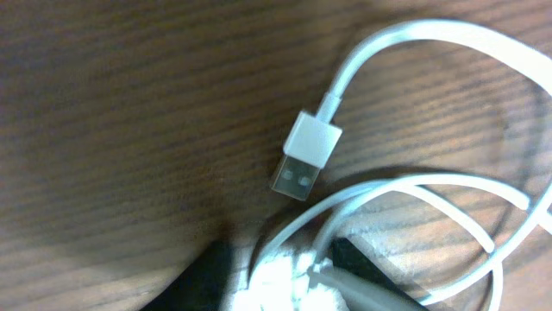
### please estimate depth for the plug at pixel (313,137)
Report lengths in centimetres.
8.8 centimetres.

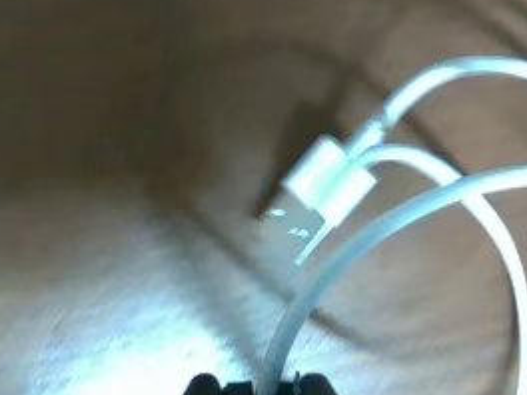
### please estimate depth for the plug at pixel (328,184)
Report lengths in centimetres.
14.2 centimetres.

